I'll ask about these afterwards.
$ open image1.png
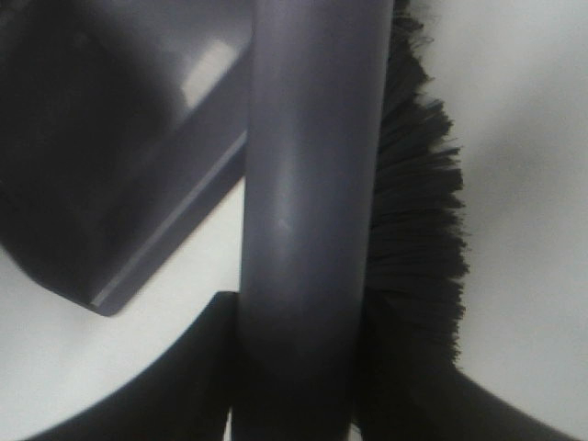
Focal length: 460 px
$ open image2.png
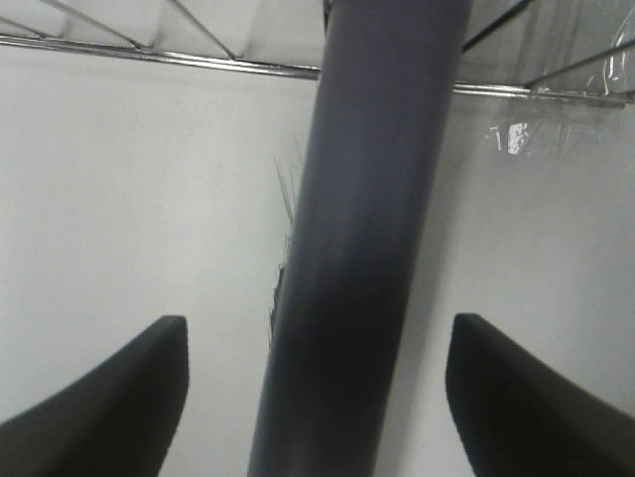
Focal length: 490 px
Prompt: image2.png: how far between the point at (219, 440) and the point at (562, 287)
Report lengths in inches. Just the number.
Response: 6.5

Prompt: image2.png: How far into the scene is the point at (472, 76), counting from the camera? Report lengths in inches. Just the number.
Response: 7.4

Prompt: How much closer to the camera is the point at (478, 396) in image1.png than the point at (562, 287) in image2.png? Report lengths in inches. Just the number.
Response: 5.2

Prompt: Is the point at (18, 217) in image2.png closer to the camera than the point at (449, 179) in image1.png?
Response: no

